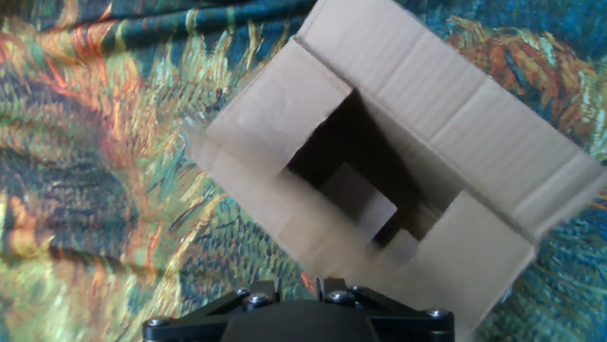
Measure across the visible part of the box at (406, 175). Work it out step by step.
Real size ≈ 19.9 cm
Opposite edges: (277, 55), (516, 276)
Size in pixels = sqrt((516 - 277)^2 + (276 - 55)^2) = 326 px
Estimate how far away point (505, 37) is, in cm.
41.2
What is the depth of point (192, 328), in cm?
11.4
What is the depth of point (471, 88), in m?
0.249
